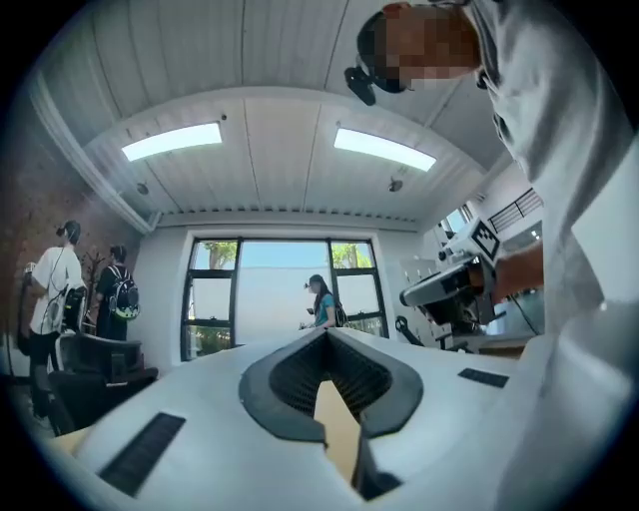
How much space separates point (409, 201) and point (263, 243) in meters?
2.923

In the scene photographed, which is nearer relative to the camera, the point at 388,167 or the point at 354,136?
the point at 354,136

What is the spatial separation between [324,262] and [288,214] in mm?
1142

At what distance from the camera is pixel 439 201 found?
2.518 meters

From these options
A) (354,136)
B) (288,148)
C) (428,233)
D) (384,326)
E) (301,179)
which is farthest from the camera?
(428,233)

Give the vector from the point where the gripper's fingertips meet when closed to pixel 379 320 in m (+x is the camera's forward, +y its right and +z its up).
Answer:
(2.515, 1.083, -1.188)

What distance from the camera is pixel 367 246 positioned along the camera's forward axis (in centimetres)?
322.3

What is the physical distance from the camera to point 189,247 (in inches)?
88.28

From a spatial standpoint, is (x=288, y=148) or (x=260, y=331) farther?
(x=260, y=331)

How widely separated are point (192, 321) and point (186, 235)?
5.018 ft

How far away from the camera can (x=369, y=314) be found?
2.626m

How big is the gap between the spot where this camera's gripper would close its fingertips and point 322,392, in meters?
0.869

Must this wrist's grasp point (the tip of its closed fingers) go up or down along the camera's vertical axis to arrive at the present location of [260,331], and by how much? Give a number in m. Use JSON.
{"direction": "down", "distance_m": 1.184}

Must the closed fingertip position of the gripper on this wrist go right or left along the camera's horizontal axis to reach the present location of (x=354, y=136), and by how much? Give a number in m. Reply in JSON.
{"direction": "right", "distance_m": 0.281}

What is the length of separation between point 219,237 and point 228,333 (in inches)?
69.57

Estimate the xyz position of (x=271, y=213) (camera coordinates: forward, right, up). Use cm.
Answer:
(254.4, -90.5, 75.2)

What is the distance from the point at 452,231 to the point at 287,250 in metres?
5.302

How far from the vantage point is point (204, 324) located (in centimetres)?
203.5

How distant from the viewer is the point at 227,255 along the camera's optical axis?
253.6cm

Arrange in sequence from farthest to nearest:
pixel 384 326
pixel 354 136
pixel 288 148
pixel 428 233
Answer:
pixel 428 233 > pixel 384 326 > pixel 288 148 > pixel 354 136

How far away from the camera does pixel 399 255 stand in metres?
2.940

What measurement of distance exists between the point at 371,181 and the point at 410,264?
1493mm

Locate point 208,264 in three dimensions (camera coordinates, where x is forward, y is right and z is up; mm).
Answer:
(2400, -2104, -177)

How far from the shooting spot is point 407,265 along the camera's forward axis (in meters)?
2.287

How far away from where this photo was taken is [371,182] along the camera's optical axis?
6.916 feet

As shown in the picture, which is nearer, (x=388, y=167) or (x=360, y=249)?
(x=388, y=167)

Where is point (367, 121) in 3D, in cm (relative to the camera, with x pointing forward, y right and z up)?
(125.4, 48.6, 143.0)
